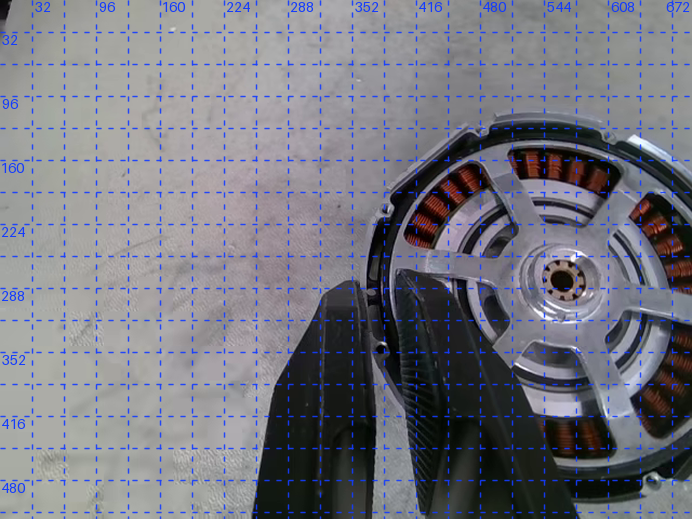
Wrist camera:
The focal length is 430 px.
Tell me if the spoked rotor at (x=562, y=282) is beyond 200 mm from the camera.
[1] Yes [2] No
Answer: [2] No
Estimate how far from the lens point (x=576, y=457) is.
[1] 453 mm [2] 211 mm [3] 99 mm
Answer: [3] 99 mm
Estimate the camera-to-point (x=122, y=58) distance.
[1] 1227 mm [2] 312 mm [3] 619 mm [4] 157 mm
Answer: [4] 157 mm
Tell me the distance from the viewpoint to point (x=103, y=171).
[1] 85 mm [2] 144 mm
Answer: [2] 144 mm
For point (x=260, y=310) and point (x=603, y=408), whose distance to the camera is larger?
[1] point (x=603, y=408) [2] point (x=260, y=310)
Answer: [2] point (x=260, y=310)
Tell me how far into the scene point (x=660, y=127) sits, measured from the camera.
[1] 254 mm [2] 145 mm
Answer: [2] 145 mm
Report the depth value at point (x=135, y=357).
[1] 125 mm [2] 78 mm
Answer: [1] 125 mm
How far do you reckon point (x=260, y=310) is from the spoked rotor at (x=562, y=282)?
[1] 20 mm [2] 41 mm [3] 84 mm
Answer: [3] 84 mm
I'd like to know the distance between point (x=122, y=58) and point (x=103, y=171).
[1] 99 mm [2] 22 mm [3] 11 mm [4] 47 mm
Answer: [4] 47 mm
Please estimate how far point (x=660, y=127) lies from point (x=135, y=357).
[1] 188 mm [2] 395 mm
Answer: [1] 188 mm
